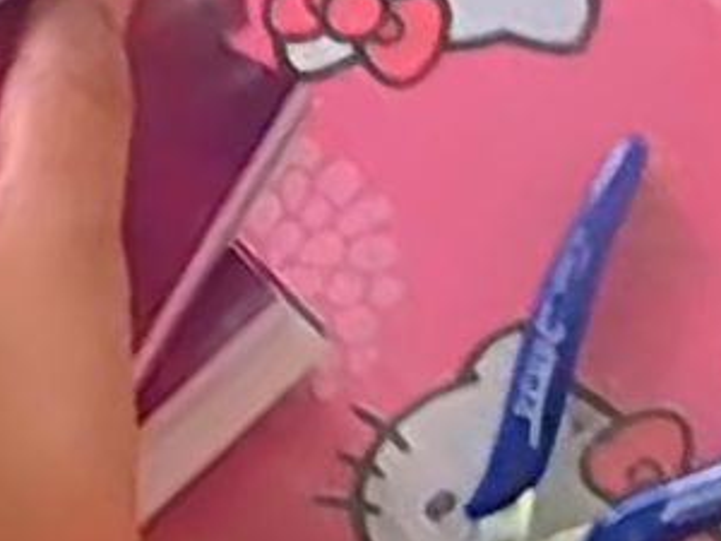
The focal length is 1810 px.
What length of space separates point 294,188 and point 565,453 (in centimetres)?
9.0

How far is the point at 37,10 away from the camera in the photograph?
26.8cm

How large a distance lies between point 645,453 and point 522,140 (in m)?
0.080

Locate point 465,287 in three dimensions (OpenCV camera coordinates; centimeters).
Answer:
(2.5, 0.4, 42.7)

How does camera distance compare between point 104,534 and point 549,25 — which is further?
point 549,25

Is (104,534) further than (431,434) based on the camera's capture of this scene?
No

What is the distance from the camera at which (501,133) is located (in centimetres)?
43.6

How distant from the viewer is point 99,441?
0.243 metres

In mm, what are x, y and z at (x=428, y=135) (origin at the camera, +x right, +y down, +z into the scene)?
(16, -32, 437)

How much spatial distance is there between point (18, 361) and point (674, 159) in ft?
0.771

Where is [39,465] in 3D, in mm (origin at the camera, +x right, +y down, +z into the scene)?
(-42, 25, 234)

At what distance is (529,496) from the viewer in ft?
1.355

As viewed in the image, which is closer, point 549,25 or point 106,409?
point 106,409

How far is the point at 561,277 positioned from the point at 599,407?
32 mm

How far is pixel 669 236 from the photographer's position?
429 mm

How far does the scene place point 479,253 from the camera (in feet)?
1.408

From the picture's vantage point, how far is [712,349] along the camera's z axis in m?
0.423

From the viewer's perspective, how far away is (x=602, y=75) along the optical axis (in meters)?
0.439

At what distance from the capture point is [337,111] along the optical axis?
1.438 ft

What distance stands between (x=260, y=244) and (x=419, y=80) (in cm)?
5.6

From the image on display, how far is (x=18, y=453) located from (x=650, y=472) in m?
0.214
